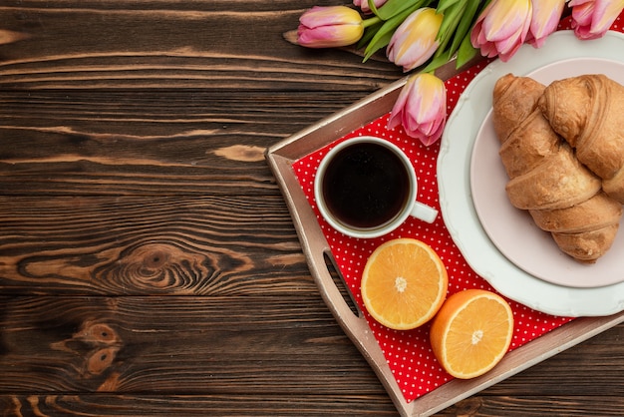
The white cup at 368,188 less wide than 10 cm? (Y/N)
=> Y
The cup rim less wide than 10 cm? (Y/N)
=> Y
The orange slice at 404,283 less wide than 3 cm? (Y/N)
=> N
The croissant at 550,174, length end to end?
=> End to end, the croissant at 550,174 spans about 16.0 cm.
